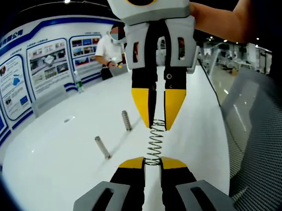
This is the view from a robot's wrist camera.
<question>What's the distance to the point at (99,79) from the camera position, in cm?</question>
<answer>Somewhere near 234.4 cm.</answer>
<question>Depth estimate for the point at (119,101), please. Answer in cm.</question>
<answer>48.9 cm.</answer>
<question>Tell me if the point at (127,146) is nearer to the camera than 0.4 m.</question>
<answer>yes</answer>
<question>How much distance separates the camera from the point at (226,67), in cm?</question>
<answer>Around 345.3 cm.</answer>
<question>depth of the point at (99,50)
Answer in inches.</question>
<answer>48.8 in, roughly.</answer>
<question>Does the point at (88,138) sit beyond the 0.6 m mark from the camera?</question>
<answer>no</answer>
